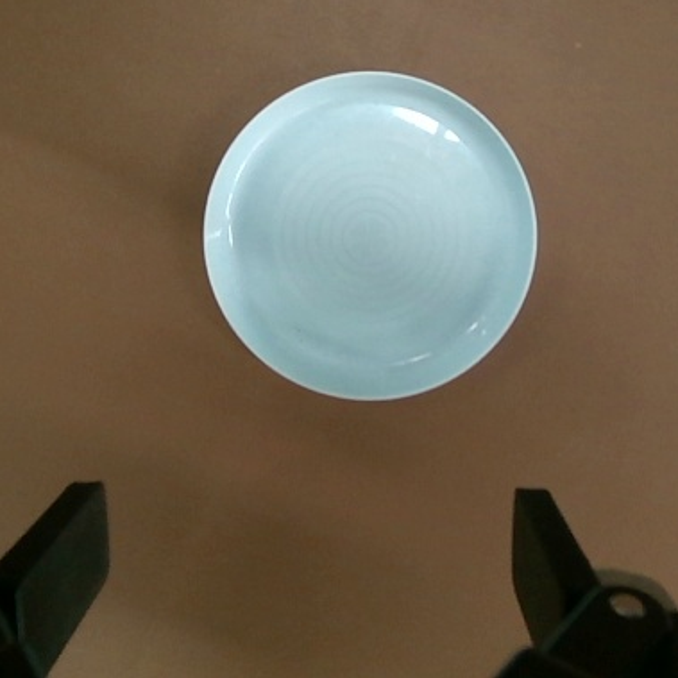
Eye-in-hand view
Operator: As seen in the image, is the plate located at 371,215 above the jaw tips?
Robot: yes
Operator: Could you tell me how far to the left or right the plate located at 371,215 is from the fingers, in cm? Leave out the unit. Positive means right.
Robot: 1.8
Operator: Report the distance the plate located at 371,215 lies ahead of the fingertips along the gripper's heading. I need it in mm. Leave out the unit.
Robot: 237
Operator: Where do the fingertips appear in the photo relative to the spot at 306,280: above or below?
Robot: below
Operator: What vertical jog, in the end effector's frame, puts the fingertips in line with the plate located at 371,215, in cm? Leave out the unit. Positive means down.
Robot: -5.4
